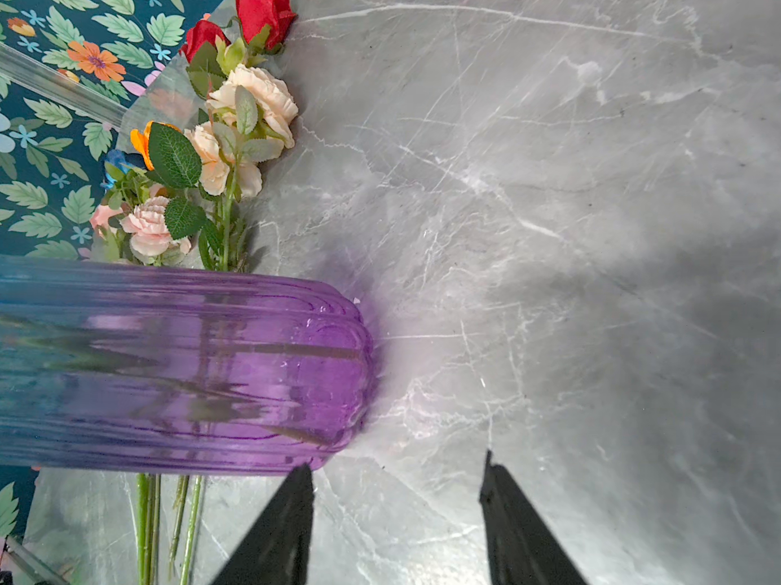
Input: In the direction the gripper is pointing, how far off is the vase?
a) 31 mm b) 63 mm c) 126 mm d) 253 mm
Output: b)
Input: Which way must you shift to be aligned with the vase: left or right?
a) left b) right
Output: a)
